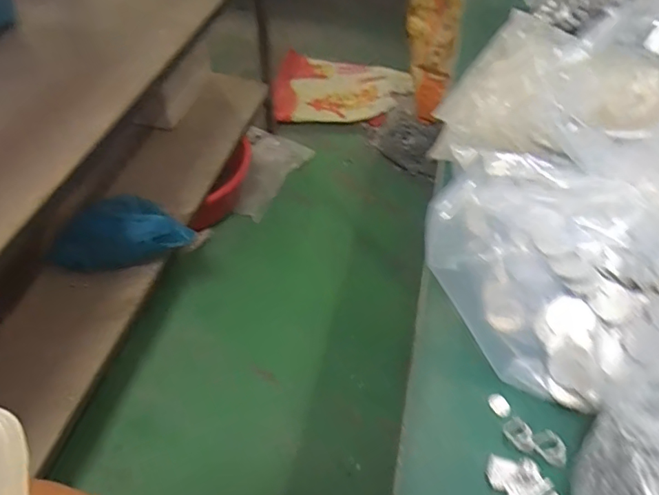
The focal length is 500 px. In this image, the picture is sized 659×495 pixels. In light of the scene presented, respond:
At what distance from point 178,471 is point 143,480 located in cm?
7.0

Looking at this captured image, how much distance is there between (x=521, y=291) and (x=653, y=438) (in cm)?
17.3

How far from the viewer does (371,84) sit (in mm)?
1795

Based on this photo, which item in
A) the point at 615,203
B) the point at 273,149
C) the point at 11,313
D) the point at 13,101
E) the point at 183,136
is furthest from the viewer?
the point at 273,149

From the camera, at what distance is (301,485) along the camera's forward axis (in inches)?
41.98

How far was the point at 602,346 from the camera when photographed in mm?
431

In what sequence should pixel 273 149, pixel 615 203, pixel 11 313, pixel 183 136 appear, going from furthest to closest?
pixel 273 149 → pixel 183 136 → pixel 11 313 → pixel 615 203

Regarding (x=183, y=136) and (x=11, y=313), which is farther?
(x=183, y=136)

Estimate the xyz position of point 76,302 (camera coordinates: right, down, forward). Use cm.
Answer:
(-50.6, 11.1, 100.7)

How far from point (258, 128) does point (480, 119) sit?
1105 mm

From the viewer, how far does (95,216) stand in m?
0.99

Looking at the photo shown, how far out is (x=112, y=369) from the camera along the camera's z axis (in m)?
1.16

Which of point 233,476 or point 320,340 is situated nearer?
point 233,476

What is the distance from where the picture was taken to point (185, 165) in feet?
4.50

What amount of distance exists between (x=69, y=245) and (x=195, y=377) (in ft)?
1.39

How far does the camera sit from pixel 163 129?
4.547ft

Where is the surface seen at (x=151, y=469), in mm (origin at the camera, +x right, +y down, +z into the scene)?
(-379, 472, 1070)

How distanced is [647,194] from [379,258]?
0.83m

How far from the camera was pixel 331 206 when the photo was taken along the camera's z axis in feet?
4.53

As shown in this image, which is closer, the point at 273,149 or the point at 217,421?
the point at 217,421

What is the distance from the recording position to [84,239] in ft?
3.21

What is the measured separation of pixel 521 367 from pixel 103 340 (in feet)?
2.73

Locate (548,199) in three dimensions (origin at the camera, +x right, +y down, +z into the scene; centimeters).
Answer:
(21.7, -4.7, 49.7)
